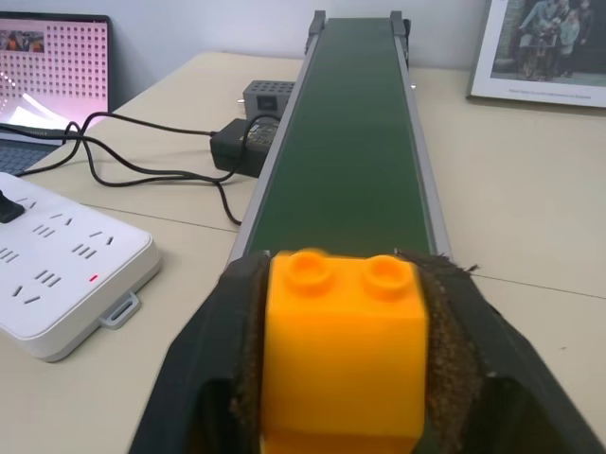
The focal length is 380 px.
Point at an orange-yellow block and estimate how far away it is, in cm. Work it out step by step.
Pixel: (346, 359)
Endpoints: (264, 351), (425, 358)
Apparent size = √((425 - 264)² + (358 - 351)²) = 161 px
Physical size ≈ 3.1 cm
Distance = focal length · physical size / apparent size = 380 · 3.1 / 161 = 7.3 cm
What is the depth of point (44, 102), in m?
0.86
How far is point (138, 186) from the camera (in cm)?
36.7
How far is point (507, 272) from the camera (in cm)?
25.4
